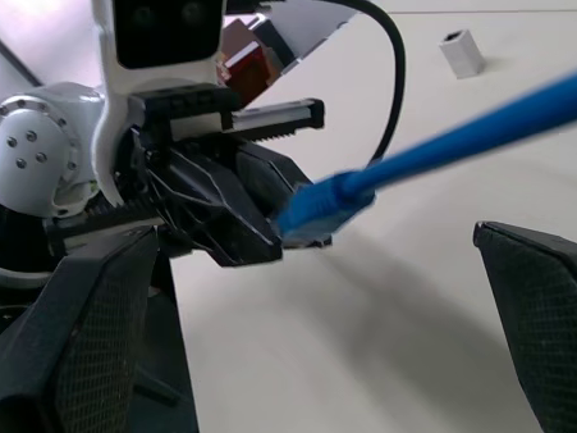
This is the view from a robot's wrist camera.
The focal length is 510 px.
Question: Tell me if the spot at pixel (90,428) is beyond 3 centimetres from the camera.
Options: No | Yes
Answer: Yes

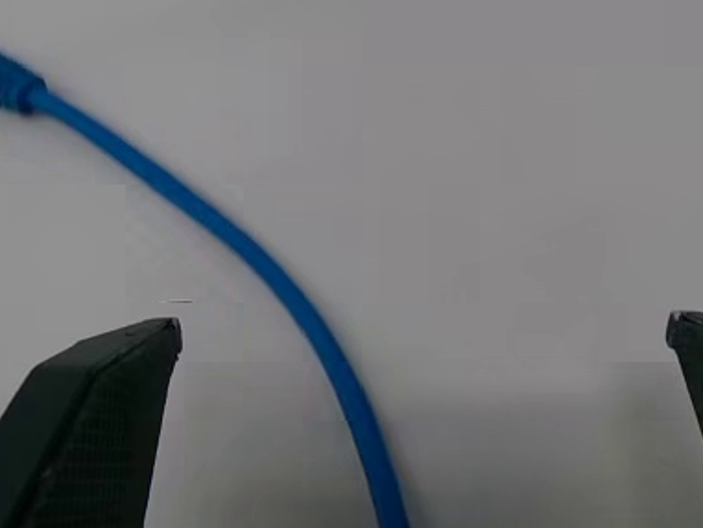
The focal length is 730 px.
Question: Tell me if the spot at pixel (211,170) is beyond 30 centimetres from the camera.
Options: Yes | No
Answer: No

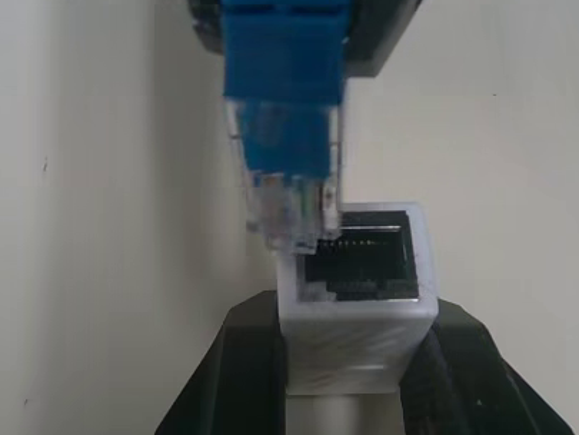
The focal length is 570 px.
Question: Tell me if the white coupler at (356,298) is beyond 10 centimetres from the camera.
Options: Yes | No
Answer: No

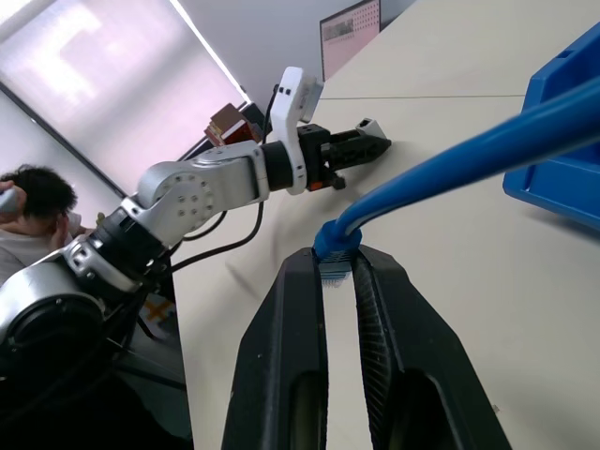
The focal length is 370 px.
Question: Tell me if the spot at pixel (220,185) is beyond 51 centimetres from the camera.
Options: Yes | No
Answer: No

